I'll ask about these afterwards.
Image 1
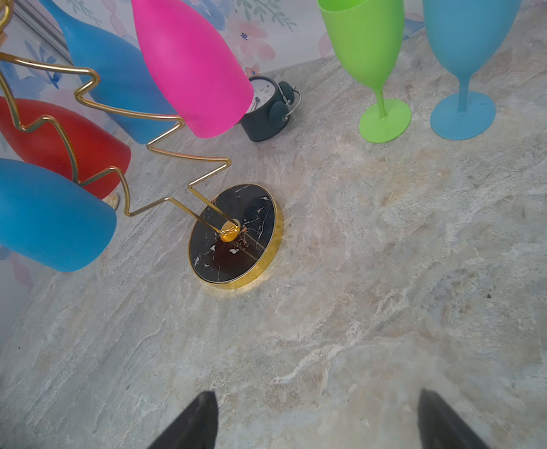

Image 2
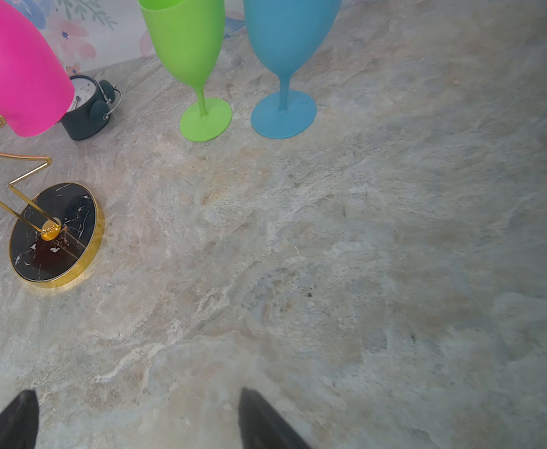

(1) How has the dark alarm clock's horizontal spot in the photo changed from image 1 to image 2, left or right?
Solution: Left.
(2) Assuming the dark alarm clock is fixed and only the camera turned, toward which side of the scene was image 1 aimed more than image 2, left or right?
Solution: Left.
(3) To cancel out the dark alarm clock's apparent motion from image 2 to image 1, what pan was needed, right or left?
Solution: Right.
